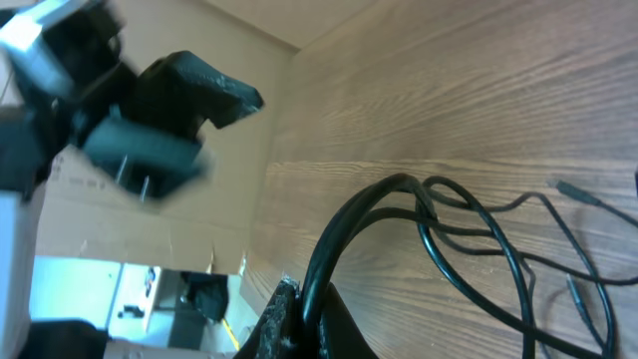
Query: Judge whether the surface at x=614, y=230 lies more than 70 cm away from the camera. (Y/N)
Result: N.
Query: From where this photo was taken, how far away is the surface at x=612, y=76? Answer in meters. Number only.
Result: 0.31
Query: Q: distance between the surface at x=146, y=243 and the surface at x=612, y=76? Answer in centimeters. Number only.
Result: 103
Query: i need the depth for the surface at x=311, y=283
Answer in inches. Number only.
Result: 3
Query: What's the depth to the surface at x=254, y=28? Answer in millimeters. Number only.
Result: 1025
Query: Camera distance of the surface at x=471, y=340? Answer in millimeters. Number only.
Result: 368
